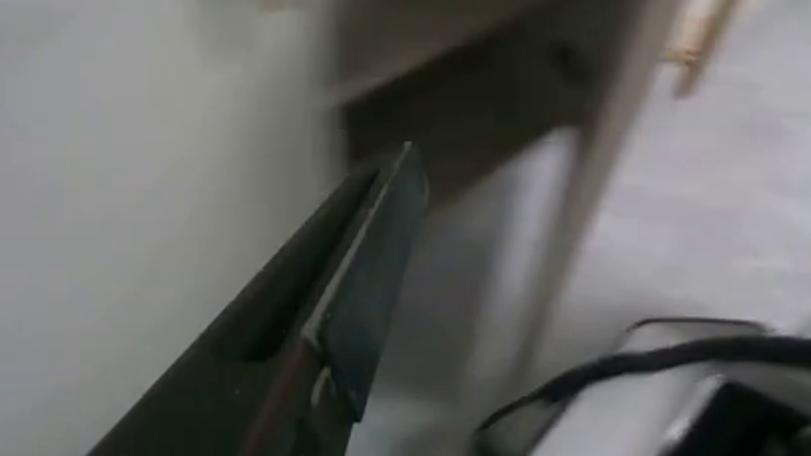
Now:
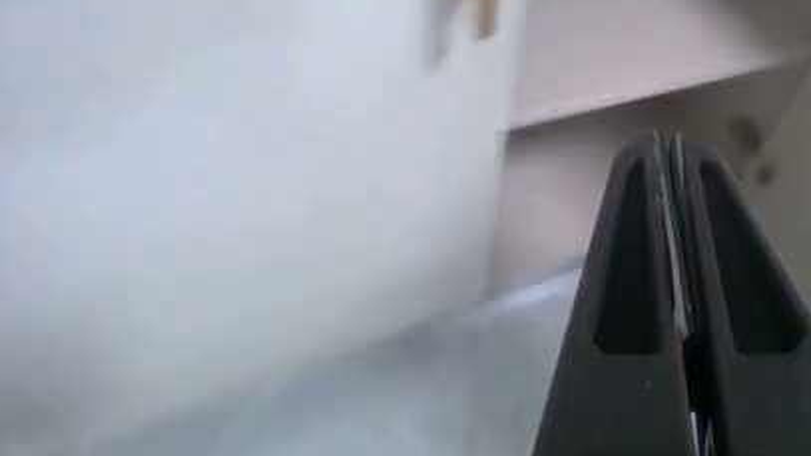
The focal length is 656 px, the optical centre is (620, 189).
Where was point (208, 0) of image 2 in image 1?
out of view
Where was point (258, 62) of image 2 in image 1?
out of view
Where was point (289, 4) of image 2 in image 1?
out of view
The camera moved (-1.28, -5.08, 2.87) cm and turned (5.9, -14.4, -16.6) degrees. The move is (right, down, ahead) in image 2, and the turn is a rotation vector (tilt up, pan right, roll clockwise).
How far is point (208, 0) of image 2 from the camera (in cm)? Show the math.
Same point in image 1: out of view, so can't triangulate
Estimated depth: about 31.6 cm
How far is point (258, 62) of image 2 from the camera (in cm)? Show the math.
Same point in image 1: out of view, so can't triangulate
Estimated depth: about 35.7 cm
